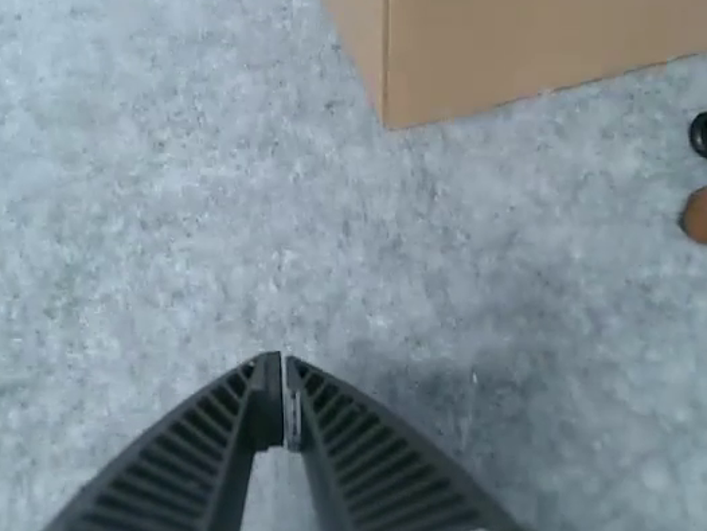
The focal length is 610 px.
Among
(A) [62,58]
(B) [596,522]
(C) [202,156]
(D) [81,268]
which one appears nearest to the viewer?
(B) [596,522]

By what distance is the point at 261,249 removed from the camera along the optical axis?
0.704 ft

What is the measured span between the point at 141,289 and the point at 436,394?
0.345 ft

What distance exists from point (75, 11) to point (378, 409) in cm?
26.9

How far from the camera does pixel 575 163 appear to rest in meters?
0.230

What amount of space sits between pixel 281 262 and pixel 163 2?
161 millimetres

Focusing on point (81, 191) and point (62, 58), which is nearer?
point (81, 191)

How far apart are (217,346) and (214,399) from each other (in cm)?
8.7

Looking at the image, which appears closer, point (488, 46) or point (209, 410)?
point (209, 410)

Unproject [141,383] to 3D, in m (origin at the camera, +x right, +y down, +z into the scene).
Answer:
(-0.067, 0.038, 0.190)

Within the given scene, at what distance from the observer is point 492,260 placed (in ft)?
0.689

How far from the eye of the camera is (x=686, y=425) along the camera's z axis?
0.181m

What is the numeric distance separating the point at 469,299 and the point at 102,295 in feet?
0.411

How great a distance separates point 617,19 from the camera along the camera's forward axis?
0.747 ft

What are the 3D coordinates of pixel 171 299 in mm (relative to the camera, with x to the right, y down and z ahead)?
(-62, 12, 205)

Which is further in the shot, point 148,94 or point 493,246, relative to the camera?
point 148,94

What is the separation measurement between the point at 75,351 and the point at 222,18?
0.169 metres

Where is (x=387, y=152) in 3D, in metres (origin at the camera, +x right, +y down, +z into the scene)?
(0.013, -0.044, 0.236)

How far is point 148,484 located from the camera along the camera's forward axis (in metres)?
0.090

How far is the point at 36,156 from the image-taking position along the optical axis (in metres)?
0.239

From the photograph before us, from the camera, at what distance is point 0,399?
188 millimetres

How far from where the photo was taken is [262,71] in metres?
0.261

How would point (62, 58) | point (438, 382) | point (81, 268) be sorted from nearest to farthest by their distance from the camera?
point (438, 382) < point (81, 268) < point (62, 58)
